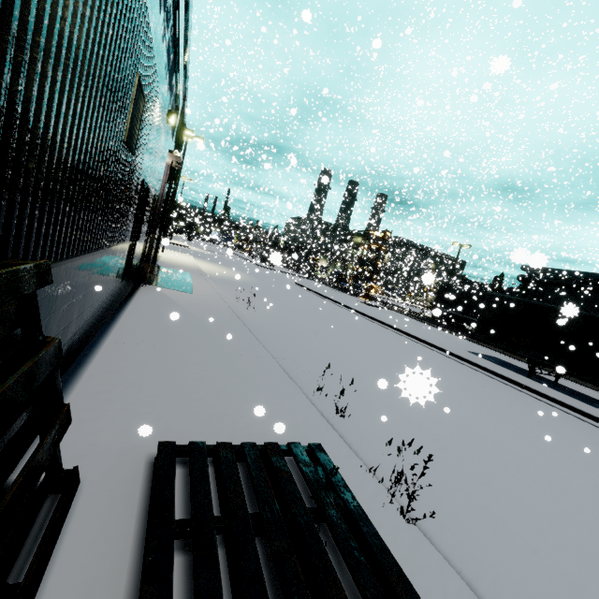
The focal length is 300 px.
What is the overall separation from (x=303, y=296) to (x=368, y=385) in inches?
668

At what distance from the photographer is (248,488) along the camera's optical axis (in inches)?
122

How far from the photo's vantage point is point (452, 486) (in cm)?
459

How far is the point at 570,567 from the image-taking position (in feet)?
11.9

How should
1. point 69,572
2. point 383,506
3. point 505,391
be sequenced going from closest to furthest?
1. point 69,572
2. point 383,506
3. point 505,391

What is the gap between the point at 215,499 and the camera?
2857mm

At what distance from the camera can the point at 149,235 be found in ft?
38.6

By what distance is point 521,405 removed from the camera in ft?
33.6

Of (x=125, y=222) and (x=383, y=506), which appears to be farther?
(x=125, y=222)

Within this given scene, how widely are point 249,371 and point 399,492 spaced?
3402mm

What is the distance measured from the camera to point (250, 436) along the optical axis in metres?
3.94

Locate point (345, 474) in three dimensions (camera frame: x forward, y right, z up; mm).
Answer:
(3740, 579, -2192)

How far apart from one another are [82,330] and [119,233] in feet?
6.89

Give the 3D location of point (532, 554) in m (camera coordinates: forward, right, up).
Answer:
(3.65, 2.84, -3.11)

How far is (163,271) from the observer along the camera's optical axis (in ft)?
45.6

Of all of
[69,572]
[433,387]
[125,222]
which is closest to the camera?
[433,387]

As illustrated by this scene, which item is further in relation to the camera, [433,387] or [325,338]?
[325,338]

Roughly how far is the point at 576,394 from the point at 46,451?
18.8m

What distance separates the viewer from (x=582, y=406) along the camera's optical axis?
37.9ft

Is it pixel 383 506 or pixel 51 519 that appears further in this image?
pixel 383 506

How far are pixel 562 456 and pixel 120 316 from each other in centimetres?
1084

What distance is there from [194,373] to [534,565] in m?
5.23

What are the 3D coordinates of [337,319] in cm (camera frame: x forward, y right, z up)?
(1756, 222, -118)
